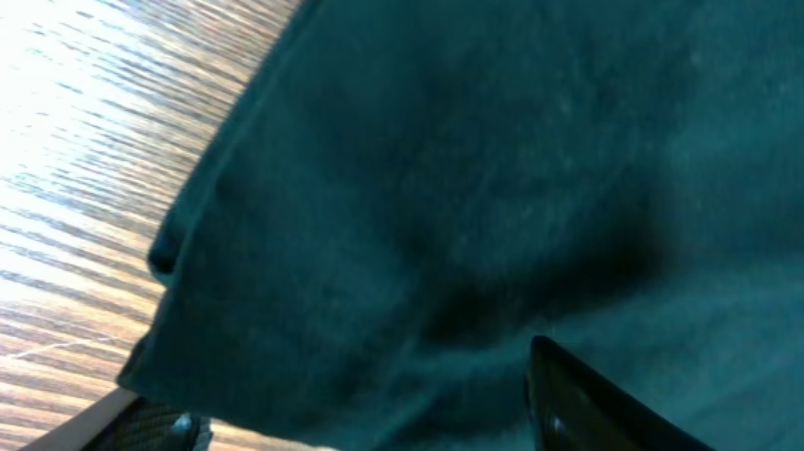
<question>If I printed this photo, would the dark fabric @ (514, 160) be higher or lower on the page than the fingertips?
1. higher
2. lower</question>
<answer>1. higher</answer>
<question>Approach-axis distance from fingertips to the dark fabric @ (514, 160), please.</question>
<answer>0.7 inches</answer>
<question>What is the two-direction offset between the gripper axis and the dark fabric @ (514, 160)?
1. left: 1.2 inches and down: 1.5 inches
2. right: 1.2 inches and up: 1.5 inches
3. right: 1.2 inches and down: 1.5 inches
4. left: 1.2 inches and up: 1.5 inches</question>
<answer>2. right: 1.2 inches and up: 1.5 inches</answer>
